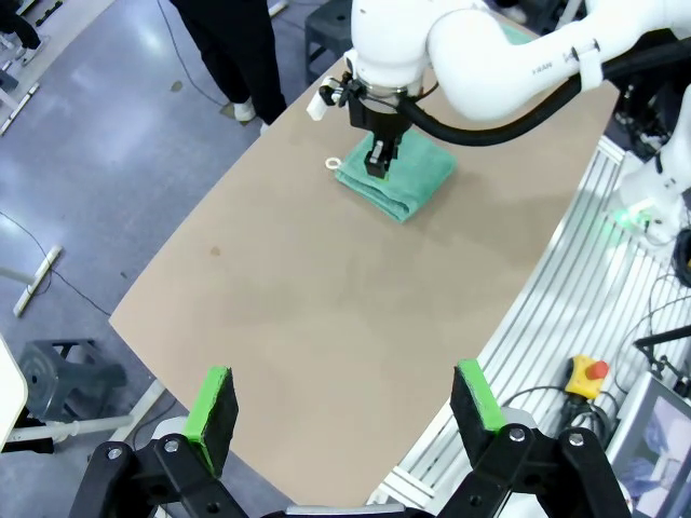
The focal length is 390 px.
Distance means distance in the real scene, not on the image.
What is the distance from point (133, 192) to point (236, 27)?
1.136m

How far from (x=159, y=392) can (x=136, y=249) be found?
68.4cm

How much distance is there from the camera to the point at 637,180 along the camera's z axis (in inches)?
30.17

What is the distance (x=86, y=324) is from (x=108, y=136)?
108.5cm

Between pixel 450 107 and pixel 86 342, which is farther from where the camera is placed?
pixel 86 342

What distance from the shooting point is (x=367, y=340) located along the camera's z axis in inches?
25.99

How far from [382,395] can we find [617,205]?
758 millimetres

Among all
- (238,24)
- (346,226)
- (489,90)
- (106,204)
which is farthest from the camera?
(106,204)

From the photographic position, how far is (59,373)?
3.843 ft

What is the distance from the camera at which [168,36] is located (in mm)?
2104

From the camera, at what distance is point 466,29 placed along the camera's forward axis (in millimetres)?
322

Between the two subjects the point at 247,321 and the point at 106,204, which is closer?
the point at 247,321

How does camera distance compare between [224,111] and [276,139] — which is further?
[224,111]

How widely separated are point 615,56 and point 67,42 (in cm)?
360.1

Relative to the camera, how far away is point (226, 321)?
684mm

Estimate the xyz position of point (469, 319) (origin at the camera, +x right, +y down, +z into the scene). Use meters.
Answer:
(0.216, 0.093, 0.656)

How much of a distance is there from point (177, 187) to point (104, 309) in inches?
27.51

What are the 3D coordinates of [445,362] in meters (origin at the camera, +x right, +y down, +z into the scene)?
(0.171, 0.163, 0.640)

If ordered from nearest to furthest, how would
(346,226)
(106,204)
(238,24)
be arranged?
(346,226) → (238,24) → (106,204)

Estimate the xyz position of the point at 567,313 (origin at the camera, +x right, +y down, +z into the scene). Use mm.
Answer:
(499, 106, 780)

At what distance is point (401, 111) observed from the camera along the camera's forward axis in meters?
0.449

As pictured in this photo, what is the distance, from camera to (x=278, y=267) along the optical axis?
2.314 feet

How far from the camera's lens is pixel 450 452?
0.724m
